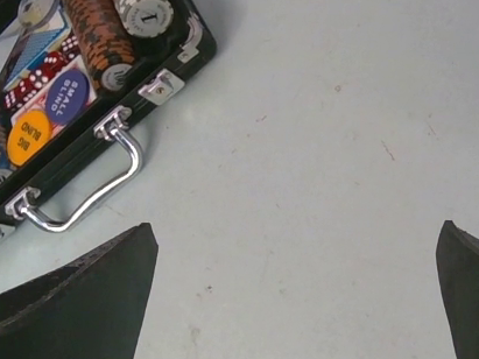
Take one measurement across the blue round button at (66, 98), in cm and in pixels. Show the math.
Real size: about 4.8 cm
Opposite edges: (53, 124), (80, 71)
Apparent size = sqrt((80 - 53)^2 + (124 - 71)^2) = 59 px
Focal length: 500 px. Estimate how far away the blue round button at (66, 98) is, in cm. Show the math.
Depth = focal length * real size / apparent size = 500 * 4.8 / 59 = 40.7 cm
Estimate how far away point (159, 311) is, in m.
0.353
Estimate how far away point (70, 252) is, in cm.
40.5
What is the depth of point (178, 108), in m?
0.392
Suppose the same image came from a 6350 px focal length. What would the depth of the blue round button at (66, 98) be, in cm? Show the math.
Depth = focal length * real size / apparent size = 6350 * 4.8 / 59 = 516.6 cm
